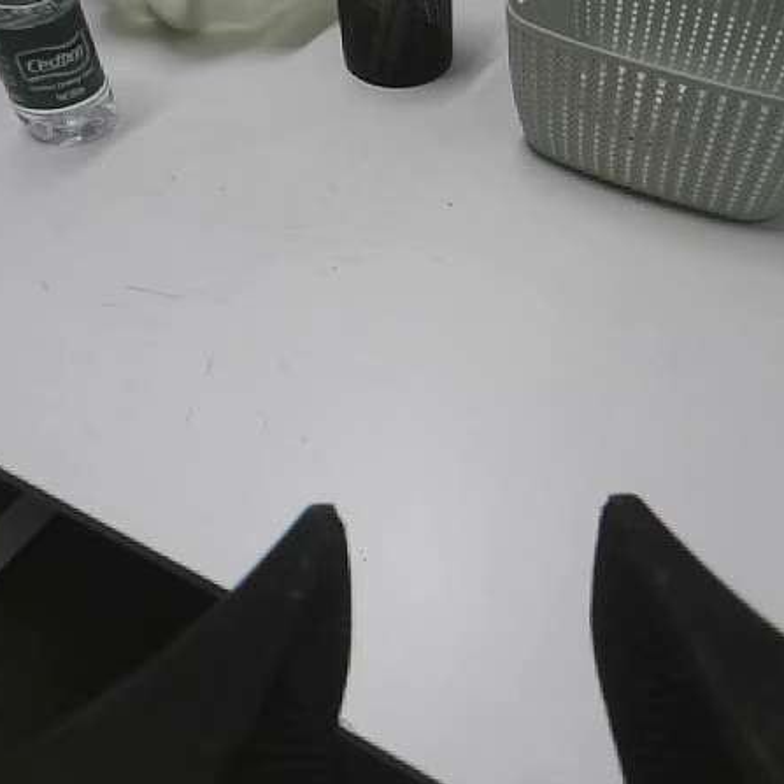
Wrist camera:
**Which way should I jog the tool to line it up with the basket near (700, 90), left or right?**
Right

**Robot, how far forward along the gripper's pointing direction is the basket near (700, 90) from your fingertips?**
377 millimetres

